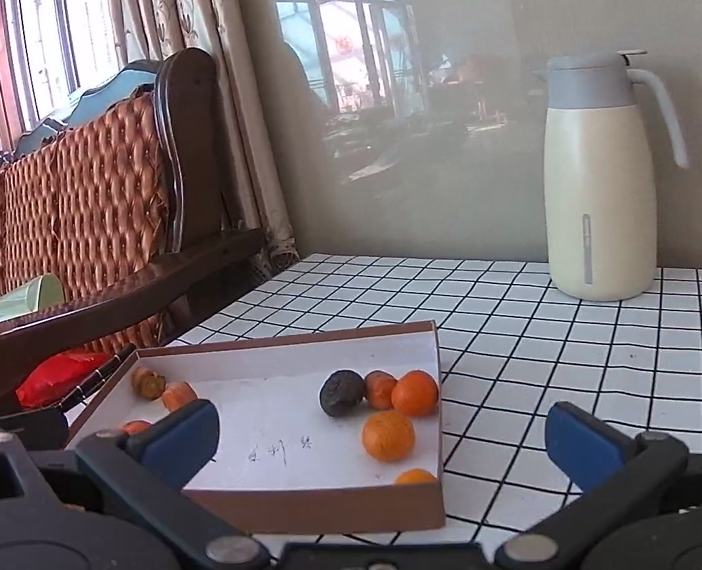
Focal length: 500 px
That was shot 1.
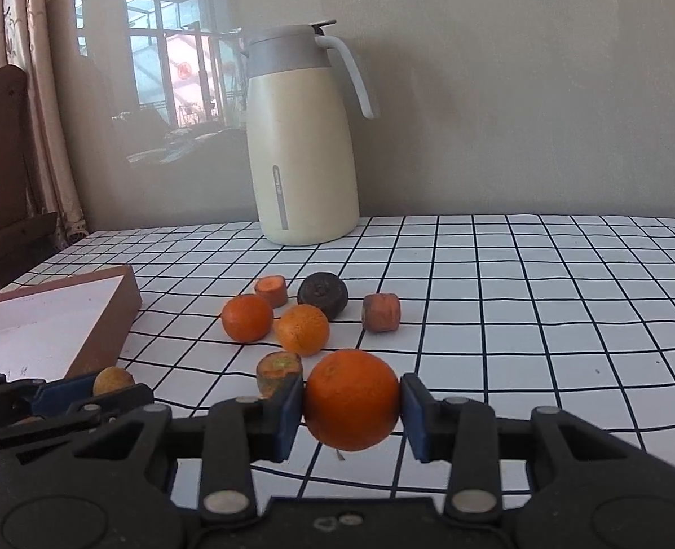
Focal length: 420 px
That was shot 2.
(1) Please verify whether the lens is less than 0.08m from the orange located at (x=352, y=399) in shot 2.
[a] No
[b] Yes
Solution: [a] No
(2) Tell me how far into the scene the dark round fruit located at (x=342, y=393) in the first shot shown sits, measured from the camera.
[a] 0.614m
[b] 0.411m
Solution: [b] 0.411m
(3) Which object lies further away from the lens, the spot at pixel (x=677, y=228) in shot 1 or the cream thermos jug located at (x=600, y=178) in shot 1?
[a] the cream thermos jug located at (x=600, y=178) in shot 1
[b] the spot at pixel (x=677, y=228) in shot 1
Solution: [b] the spot at pixel (x=677, y=228) in shot 1
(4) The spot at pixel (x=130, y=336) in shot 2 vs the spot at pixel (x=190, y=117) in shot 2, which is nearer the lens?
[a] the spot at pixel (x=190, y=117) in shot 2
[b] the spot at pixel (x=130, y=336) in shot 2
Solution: [b] the spot at pixel (x=130, y=336) in shot 2
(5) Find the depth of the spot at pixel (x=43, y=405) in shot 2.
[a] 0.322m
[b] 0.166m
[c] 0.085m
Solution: [b] 0.166m
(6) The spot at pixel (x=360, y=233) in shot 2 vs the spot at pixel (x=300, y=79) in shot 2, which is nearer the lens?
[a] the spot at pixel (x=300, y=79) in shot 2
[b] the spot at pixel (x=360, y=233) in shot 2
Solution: [a] the spot at pixel (x=300, y=79) in shot 2
